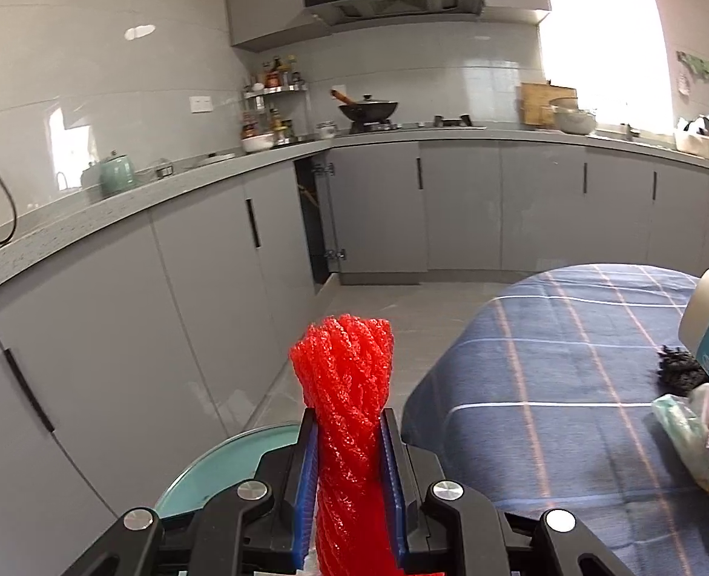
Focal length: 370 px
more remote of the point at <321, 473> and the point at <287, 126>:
point at <287, 126>
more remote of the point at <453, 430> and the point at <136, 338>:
point at <136, 338>
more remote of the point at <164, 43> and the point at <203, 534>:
point at <164, 43>
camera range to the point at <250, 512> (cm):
6.4
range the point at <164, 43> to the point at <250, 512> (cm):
187.1
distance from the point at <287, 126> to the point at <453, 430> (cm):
224.9
